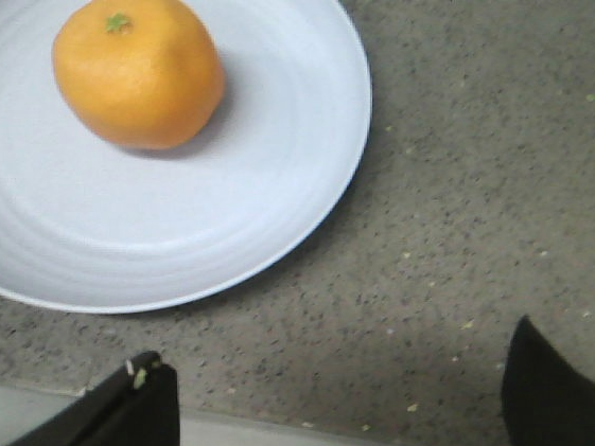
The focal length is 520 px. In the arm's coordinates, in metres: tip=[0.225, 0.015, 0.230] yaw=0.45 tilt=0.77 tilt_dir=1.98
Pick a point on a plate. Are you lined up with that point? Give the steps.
Plate: pixel (104, 228)
Where the gripper would land if lowered vertically: (328, 425)
Error right in the picture ≈ -0.105 m
Error up in the picture ≈ 0.090 m
Picture right, in the arm's axes = (cos(yaw), sin(yaw)) = (cos(0.45), sin(0.45)) = (0.900, 0.435)
Picture up, in the arm's axes = (-sin(yaw), cos(yaw)) = (-0.435, 0.900)
Move = error right × picture right + error up × picture up = -0.105 × (0.900, 0.435) + 0.090 × (-0.435, 0.900) = (-0.134, 0.035) m
New position = tip + move = (0.225, 0.015) + (-0.134, 0.035) = (0.091, 0.050) m
Distance to move = √((-0.134)² + 0.035²) = 0.138 m
Lined up (within 0.02 m)? 0.138 ≥ 0.02, so no
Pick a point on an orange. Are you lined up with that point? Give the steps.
Orange: pixel (140, 71)
Where the gripper would land if lowered vertically: (328, 425)
Error right in the picture ≈ -0.077 m
Error up in the picture ≈ 0.135 m
Picture right, in the arm's axes = (cos(yaw), sin(yaw)) = (cos(0.45), sin(0.45)) = (0.900, 0.435)
Picture up, in the arm's axes = (-sin(yaw), cos(yaw)) = (-0.435, 0.900)
Move = error right × picture right + error up × picture up = -0.077 × (0.900, 0.435) + 0.135 × (-0.435, 0.900) = (-0.128, 0.088) m
New position = tip + move = (0.225, 0.015) + (-0.128, 0.088) = (0.097, 0.103) m
Distance to move = √((-0.128)² + 0.088²) = 0.155 m
Lined up (within 0.02 m)? 0.155 ≥ 0.02, so no
